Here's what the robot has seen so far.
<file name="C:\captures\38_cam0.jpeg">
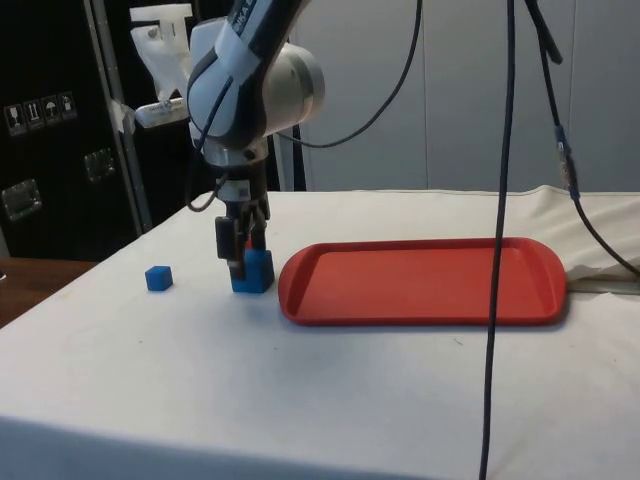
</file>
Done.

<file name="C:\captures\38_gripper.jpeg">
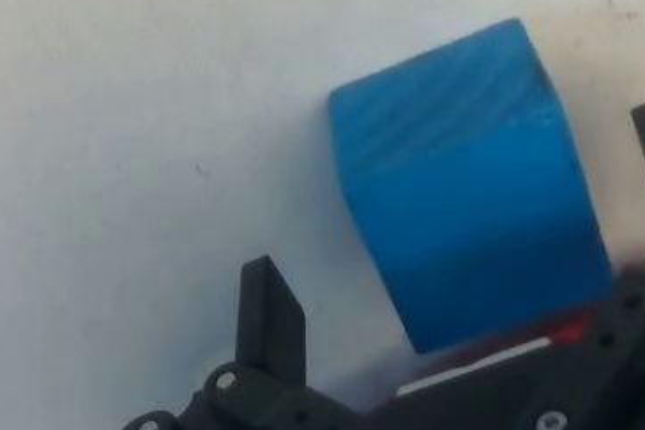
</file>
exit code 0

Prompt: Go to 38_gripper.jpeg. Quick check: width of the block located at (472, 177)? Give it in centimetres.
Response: 4.7 centimetres

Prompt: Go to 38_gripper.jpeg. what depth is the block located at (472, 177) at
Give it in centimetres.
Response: 22.5 centimetres

